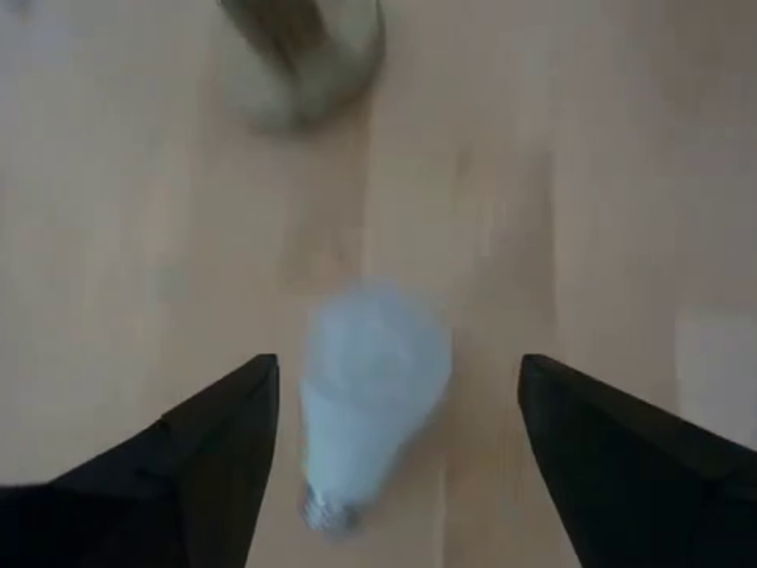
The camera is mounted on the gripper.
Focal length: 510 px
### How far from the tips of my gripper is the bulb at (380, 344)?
around 79 mm

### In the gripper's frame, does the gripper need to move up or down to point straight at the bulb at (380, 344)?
down

